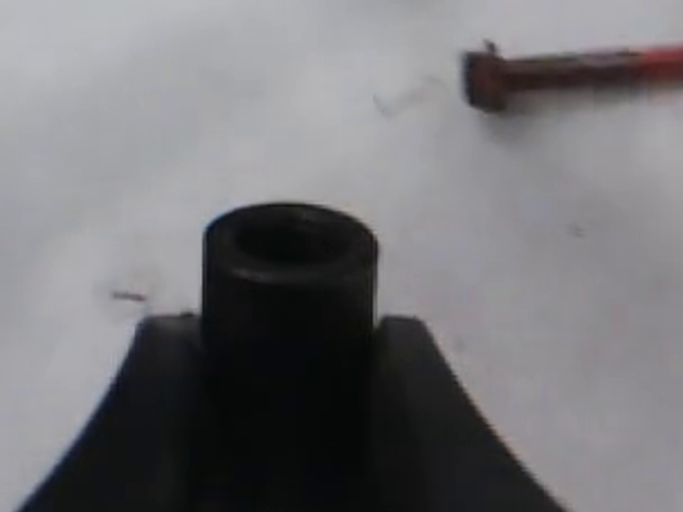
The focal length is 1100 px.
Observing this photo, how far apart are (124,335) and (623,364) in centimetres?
13.5

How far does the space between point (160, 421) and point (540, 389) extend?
0.187 metres

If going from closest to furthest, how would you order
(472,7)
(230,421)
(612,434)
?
(230,421), (612,434), (472,7)

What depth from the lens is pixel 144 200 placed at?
0.330m

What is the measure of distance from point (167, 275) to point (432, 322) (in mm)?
80

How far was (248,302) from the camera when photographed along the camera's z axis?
0.342 ft

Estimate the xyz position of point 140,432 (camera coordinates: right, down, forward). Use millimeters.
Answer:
(-16, 14, 92)

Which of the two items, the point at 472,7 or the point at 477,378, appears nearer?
the point at 477,378

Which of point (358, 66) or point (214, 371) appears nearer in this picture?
point (214, 371)

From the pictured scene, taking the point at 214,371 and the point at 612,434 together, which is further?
the point at 612,434

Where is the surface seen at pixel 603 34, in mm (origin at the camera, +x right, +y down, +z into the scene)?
(72, -60, 300)

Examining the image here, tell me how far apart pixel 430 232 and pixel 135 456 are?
0.212 metres

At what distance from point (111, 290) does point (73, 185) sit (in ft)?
0.137

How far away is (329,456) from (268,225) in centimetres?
2.4

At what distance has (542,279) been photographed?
28.0 cm

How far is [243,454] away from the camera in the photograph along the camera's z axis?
4.35 inches

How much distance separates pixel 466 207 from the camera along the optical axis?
0.965 feet

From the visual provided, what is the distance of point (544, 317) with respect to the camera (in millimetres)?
276

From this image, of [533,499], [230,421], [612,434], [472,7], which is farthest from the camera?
[472,7]

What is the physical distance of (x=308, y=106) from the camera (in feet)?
1.059

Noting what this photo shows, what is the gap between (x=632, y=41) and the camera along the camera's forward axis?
0.297 m

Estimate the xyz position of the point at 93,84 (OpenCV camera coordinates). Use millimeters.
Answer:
(-82, -56, 355)

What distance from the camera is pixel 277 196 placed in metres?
0.315
